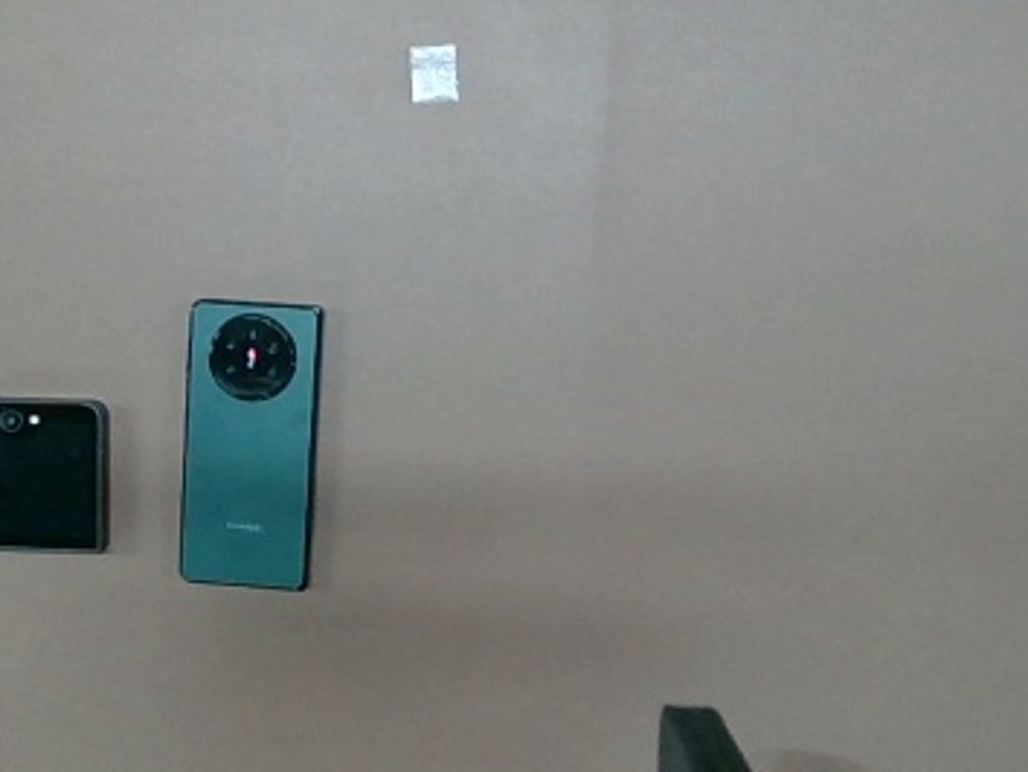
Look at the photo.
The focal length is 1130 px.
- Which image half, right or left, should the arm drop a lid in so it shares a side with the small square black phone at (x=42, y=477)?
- left
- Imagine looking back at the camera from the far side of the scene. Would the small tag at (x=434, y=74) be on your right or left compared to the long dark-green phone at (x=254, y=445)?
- left
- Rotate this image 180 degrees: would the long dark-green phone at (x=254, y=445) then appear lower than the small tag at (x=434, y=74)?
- no
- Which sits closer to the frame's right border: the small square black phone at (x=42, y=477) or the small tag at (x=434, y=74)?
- the small tag
